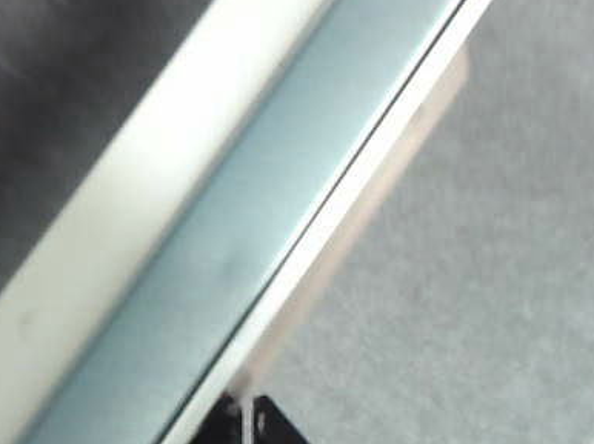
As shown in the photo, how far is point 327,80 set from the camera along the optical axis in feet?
0.347

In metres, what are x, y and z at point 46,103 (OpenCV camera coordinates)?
(-0.077, -0.037, 0.213)

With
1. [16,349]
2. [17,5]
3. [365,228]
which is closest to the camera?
[16,349]

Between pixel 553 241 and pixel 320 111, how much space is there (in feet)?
0.571

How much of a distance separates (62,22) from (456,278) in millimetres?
154

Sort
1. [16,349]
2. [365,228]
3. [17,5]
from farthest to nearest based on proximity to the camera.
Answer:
[365,228] > [17,5] > [16,349]

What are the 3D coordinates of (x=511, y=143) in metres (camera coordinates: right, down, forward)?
(0.074, -0.027, 0.250)

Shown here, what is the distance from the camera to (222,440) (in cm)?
10.0

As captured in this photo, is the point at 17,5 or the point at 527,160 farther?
the point at 527,160

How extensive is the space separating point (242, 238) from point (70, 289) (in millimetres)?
26

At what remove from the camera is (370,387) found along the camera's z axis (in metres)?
0.237

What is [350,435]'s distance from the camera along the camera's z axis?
235 millimetres

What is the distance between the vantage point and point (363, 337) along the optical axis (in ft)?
0.776

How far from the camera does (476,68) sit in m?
0.247

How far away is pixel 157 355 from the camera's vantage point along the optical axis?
9.9cm

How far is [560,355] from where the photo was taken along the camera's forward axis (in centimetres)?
25.3

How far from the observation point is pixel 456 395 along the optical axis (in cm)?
24.4

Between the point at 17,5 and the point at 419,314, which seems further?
the point at 419,314

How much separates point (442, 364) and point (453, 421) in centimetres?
2.0

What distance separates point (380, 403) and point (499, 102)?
0.365 ft

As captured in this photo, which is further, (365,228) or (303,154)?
(365,228)

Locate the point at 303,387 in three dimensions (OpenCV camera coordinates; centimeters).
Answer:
(0.2, 5.5, 23.1)
